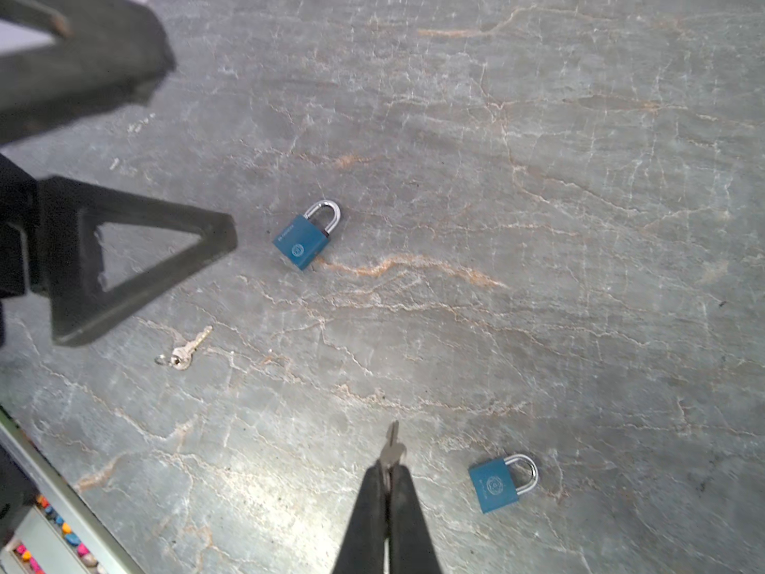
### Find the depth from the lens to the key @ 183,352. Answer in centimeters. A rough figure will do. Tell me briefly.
Approximately 30 cm.

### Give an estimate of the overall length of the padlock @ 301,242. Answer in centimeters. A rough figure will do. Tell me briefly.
Estimated 6 cm.

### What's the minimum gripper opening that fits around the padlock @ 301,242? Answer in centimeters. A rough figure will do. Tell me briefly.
About 4 cm, judging by the image.

